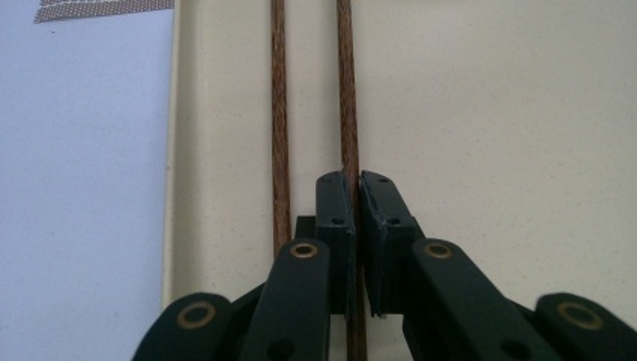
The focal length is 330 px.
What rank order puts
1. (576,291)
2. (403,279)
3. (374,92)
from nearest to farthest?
(403,279)
(576,291)
(374,92)

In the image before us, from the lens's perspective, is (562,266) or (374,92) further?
(374,92)

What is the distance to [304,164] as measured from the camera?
4.95 inches

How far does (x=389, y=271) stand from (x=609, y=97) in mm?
140

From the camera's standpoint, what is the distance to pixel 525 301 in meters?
0.10

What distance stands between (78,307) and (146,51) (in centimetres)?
11.7

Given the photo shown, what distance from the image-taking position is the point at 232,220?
0.381ft

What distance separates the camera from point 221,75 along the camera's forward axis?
147 millimetres

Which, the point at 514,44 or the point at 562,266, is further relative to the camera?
the point at 514,44

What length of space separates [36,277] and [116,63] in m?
0.10

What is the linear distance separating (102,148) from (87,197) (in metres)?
0.02

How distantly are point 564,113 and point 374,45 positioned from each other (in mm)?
87

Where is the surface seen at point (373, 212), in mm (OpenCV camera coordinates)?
(14, 8, 82)

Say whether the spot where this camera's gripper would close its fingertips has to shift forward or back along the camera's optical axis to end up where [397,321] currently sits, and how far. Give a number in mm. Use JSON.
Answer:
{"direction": "back", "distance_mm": 25}

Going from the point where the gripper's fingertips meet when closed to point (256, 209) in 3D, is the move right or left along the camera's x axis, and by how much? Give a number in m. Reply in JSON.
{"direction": "left", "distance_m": 0.033}

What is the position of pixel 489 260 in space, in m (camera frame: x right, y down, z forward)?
(0.058, 0.028, 0.109)

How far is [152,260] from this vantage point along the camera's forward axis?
0.363 ft

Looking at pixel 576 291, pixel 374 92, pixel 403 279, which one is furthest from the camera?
pixel 374 92

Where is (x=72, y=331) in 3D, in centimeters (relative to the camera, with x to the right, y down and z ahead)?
(-7.6, 4.7, 10.0)

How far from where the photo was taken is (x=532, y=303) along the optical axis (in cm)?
10.4

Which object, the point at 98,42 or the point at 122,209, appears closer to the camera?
the point at 122,209

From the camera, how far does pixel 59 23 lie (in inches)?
6.59

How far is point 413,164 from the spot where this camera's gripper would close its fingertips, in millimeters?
32

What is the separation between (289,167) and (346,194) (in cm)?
4.2

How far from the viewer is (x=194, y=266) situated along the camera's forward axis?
108mm

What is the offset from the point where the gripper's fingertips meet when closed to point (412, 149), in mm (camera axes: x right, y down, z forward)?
(27, -19, 16)

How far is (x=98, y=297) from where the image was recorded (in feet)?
0.34
